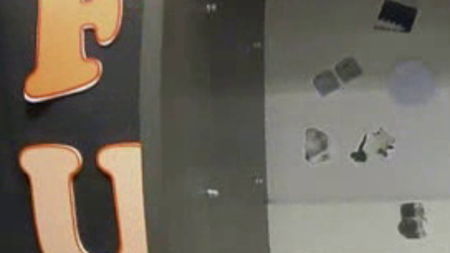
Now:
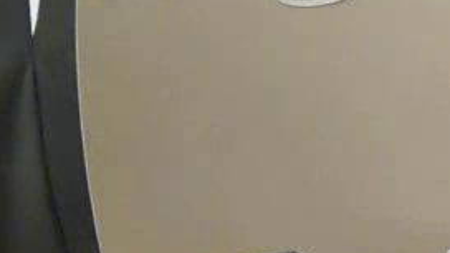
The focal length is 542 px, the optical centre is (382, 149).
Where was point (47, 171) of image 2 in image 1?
out of view
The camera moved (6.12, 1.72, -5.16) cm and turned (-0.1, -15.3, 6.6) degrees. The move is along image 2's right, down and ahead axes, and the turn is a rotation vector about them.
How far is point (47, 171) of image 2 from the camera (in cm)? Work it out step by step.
Match in image 1: out of view, so can't triangulate
Depth by eye ≈ 108.5 cm
